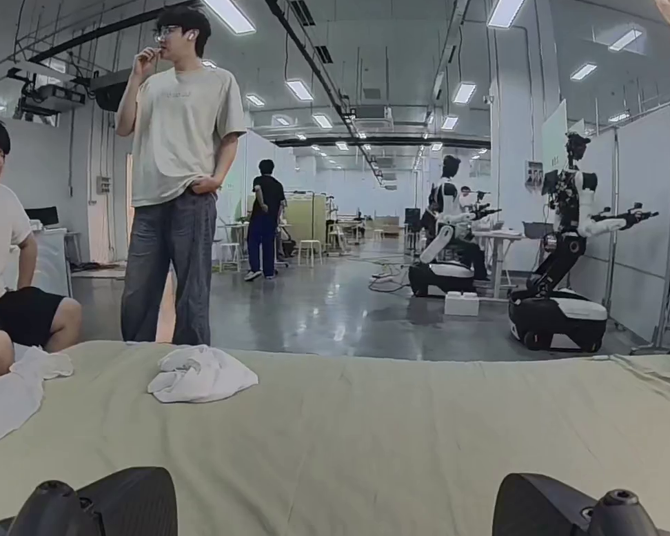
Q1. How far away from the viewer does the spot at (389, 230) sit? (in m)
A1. Approx. 6.751 metres.

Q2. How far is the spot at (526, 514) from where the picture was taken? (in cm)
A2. Approx. 7.8 centimetres.

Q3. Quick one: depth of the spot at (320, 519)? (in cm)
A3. Approx. 41.1 centimetres.

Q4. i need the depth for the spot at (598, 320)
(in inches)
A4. Approx. 88.3 inches.

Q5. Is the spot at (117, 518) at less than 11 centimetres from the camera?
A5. Yep.

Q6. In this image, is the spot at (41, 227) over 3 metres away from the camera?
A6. Nope.

